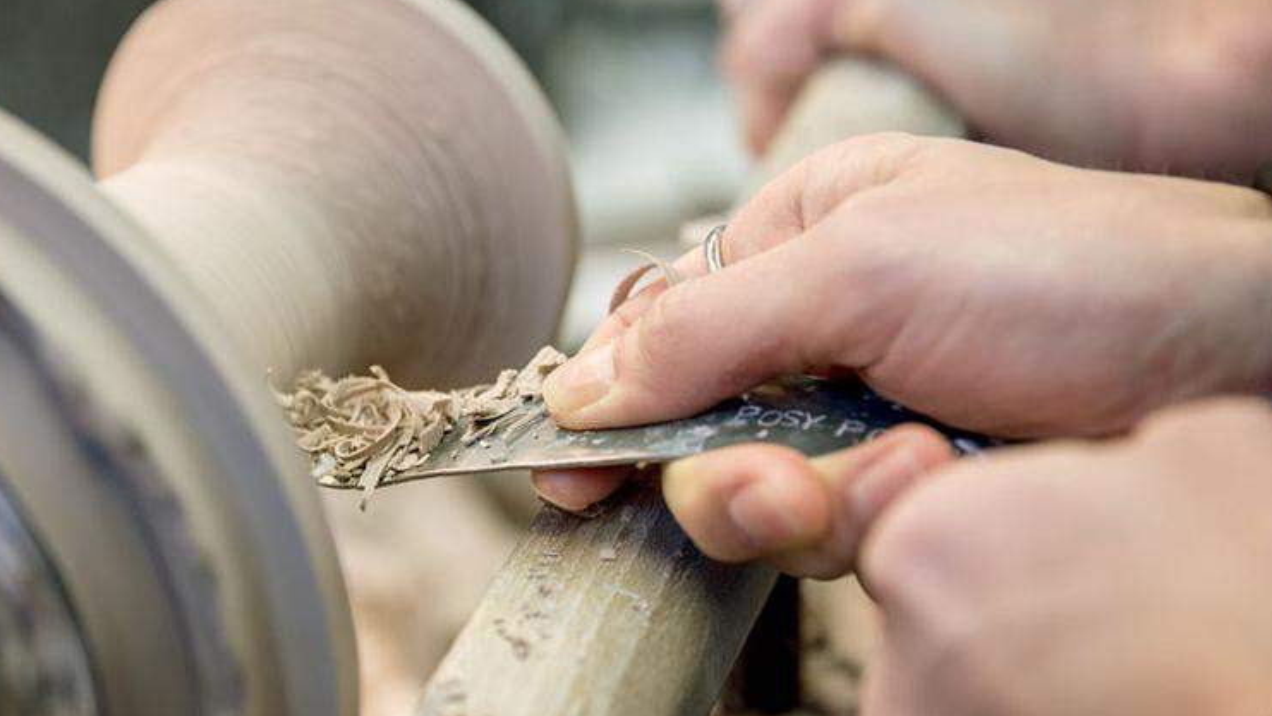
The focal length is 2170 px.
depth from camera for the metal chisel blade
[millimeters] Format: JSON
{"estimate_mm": 453}
